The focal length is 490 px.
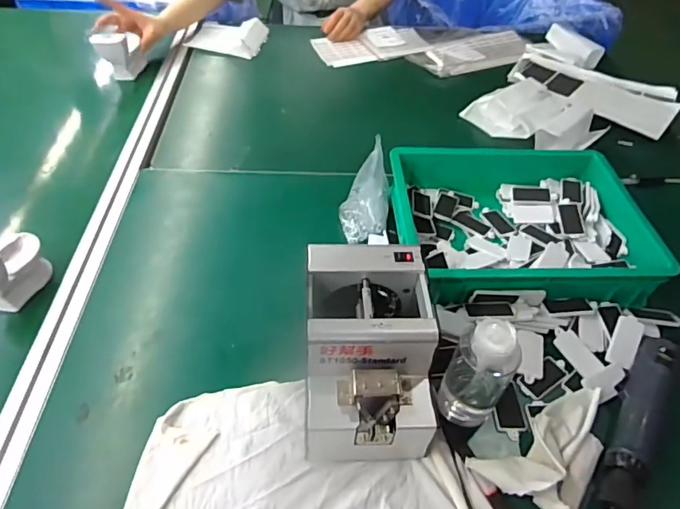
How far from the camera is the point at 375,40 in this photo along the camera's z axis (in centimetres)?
114.2

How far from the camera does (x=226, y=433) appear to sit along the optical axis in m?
0.522

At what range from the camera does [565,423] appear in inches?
20.78

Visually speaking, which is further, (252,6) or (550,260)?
(252,6)

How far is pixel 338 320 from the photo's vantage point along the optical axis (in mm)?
458

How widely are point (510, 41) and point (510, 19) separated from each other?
60.2 centimetres

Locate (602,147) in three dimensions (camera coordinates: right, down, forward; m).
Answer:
(0.509, -0.208, 0.944)

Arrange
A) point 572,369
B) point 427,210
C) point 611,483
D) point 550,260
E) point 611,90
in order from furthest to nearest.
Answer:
point 611,90
point 427,210
point 550,260
point 572,369
point 611,483

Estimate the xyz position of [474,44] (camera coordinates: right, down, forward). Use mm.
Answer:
(321, -502, 1159)

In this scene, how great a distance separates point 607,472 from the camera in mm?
493

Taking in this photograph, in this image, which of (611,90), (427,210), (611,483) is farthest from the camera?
(611,90)

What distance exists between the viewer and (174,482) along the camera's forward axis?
485 millimetres

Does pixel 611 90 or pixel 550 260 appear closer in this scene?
pixel 550 260

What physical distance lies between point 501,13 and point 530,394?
5.078 feet

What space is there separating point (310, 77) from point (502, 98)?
1.297 feet

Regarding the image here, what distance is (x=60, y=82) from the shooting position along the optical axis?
1.750 metres

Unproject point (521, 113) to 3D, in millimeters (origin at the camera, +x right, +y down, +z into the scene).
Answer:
(331, -257, 886)

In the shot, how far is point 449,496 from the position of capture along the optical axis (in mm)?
482

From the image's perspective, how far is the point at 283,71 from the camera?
41.09 inches

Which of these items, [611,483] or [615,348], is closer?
[611,483]

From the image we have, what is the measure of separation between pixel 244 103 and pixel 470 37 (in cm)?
59.9

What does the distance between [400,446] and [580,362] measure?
0.824ft

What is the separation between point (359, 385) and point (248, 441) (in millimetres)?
152
